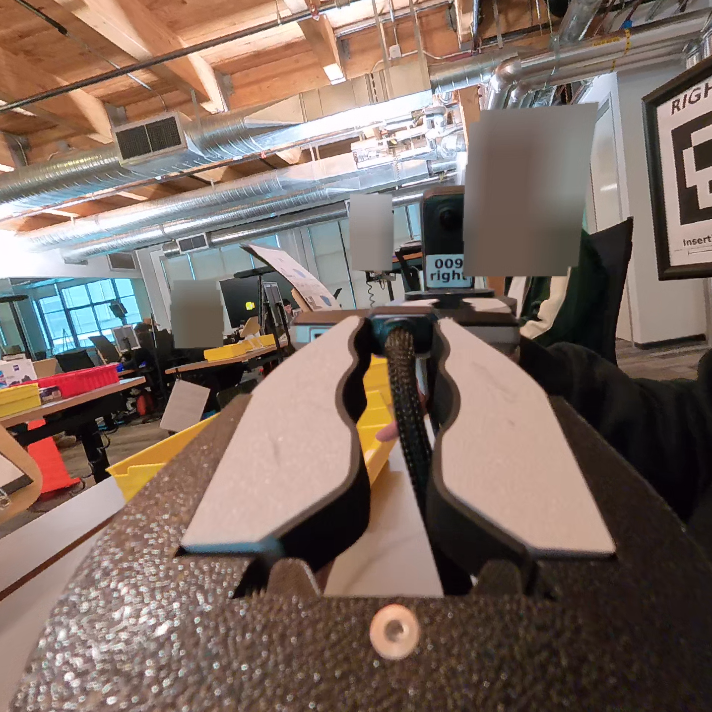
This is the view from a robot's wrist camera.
**Give me the depth of the surface at (238, 127). (in feet) Round it. Leave out the unit.**
12

**What depth does the camera see the surface at (643, 69) at? (in feet) Round it. Leave out the unit.**
11

**Tell me the distance between the surface at (643, 69) and the surface at (365, 40). (in feet) Round it. Leave out the unit.**
8

**distance camera the surface at (48, 32)
(in feet) Round it. Leave out the unit.**
11

**Camera-to-surface at (271, 112) range? (in feet) Round it. Leave out the unit.**
12

**Is it the surface at (303, 291) or the surface at (434, 198) that's closer to the camera?**
surface at (434, 198)

